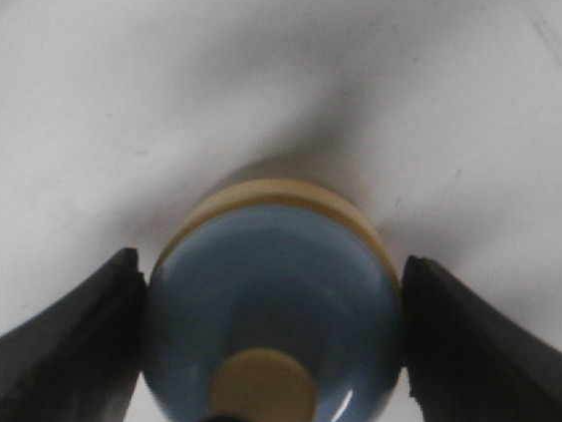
the point at (200, 167) compared to the point at (481, 300), nearer: The point at (481, 300).
the point at (280, 3) compared to the point at (334, 222), nearer: The point at (334, 222).
the point at (192, 74) z-depth: 138 millimeters.
distance the point at (471, 77) to the point at (280, 3): 57 millimeters.
viewer distance to the point at (471, 77): 135 millimeters.
the point at (73, 38) range from camera: 137 millimeters.
Euclidean distance the point at (192, 74) to the point at (200, 167): 27 millimeters.
